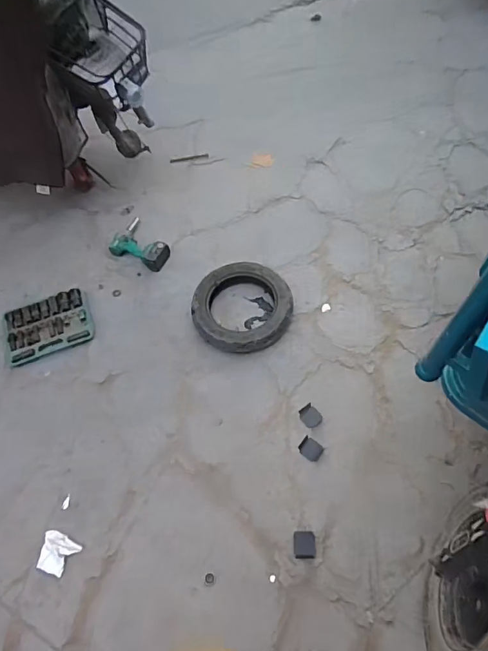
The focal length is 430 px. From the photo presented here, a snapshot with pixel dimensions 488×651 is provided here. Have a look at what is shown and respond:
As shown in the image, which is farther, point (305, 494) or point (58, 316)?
point (58, 316)

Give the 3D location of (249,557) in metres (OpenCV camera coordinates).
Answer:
(0.023, 0.679, 1.251)

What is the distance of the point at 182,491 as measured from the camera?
1349 millimetres

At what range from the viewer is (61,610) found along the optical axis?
1.22 meters

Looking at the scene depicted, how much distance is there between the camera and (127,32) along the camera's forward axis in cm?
153.8

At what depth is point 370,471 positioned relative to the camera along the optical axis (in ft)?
4.32

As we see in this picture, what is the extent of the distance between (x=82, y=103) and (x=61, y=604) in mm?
1726

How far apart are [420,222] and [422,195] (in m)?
0.17

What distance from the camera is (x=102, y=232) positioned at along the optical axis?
181.9cm

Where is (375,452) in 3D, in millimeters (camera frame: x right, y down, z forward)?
(419, 401, 1340)

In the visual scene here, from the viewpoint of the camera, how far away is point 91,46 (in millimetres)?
1600

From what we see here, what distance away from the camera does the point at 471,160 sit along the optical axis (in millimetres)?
1960

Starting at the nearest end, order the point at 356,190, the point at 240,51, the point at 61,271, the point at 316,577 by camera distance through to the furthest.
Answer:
the point at 316,577, the point at 61,271, the point at 356,190, the point at 240,51

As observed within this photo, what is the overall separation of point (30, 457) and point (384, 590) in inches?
45.44

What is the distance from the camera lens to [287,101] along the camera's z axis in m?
2.24

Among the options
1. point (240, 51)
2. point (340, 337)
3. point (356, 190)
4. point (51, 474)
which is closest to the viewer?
point (51, 474)

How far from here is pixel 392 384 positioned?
1530mm

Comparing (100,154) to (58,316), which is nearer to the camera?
(58,316)

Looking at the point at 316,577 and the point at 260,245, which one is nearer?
the point at 316,577

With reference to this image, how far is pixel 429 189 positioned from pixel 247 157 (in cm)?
83.0

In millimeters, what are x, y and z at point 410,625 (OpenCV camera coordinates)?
(463, 826, 1156)

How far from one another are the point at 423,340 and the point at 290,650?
103.6cm

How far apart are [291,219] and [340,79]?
3.542ft
